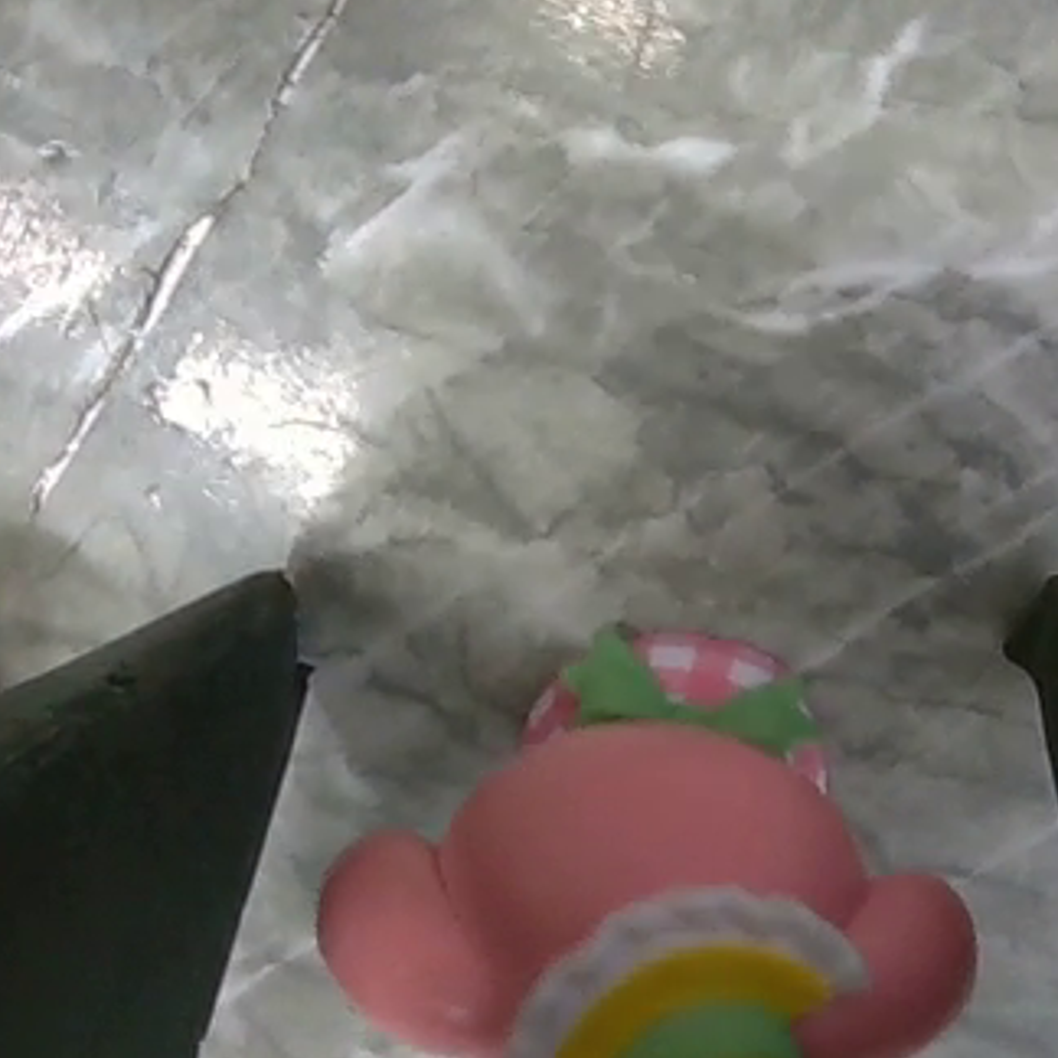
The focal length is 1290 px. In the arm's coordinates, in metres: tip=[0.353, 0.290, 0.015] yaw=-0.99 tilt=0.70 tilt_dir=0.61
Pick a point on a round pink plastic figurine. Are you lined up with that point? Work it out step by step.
Round pink plastic figurine: at (644, 932)
Where the gripper would land if lowered straight down: (665, 609)
Error right in the picture ≈ 0.002 m
Error up in the picture ≈ -0.010 m
Picture right, in the arm's axes = (cos(yaw), sin(yaw)) = (cos(-0.99), sin(-0.99)) = (0.549, -0.836)
Picture up, in the arm's axes = (-sin(yaw), cos(yaw)) = (0.836, 0.549)
Move = error right · picture right + error up · picture up = 0.002 · (0.549, -0.836) + (-0.010) · (0.836, 0.549) = (-0.007, -0.007) m
Target = tip + move = (0.353, 0.290) + (-0.007, -0.007) = (0.346, 0.283) m
Length of the move = √((-0.007)² + (-0.007)²) = 0.010 m
Lined up (within 0.02 m)? 0.010 < 0.02, so yes
